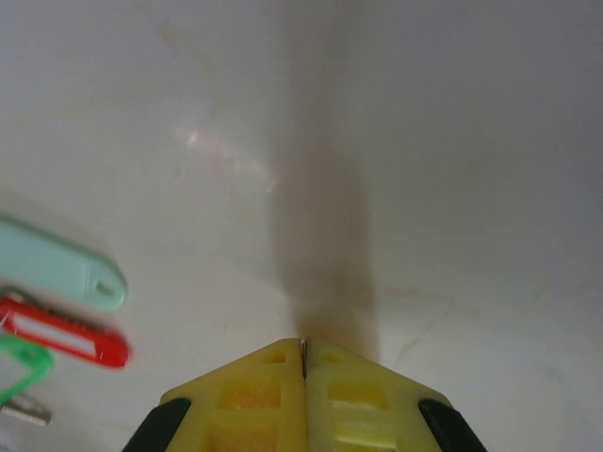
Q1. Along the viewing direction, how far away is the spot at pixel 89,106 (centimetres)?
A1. 8.1 cm

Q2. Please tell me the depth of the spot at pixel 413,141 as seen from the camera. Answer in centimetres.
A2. 7.3 cm

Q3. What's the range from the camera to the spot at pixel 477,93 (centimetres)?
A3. 6.6 cm

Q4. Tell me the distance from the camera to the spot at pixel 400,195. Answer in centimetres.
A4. 8.0 cm

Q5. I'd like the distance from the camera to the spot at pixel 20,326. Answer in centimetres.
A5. 12.7 cm

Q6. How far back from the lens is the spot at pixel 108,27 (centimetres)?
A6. 7.1 cm

